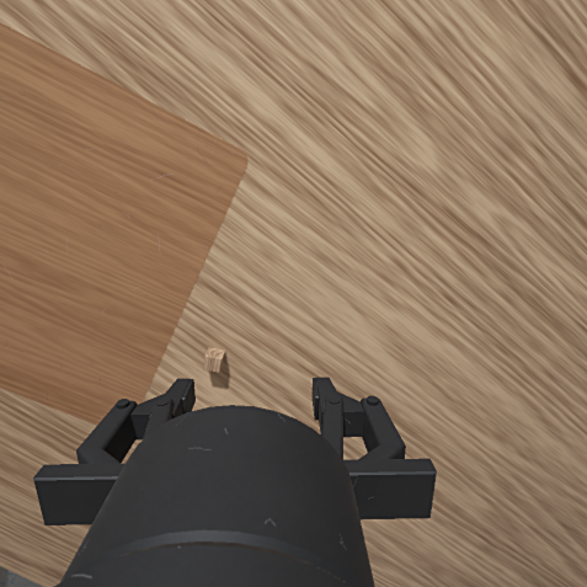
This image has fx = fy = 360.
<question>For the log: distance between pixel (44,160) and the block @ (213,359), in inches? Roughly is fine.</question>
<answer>10 inches.</answer>
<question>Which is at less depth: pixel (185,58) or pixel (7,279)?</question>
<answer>Pixel (185,58).</answer>
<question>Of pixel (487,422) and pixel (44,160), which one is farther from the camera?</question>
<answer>Pixel (487,422).</answer>
